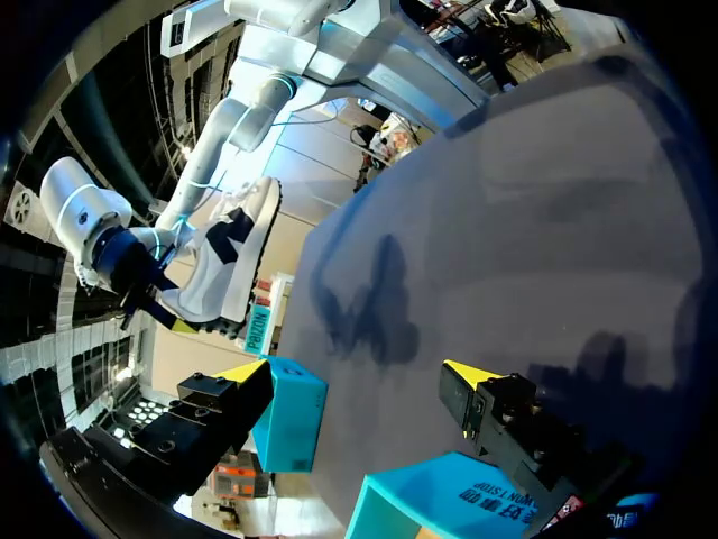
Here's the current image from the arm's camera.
the spot at (255,130)-to-spot at (283,219) depth gap	1845 millimetres.
estimated depth of the spot at (371,125)	2716 millimetres.
viewer distance to the spot at (413,346)	380 millimetres.
farther of the spot at (339,455) and the spot at (387,148)	The spot at (387,148).
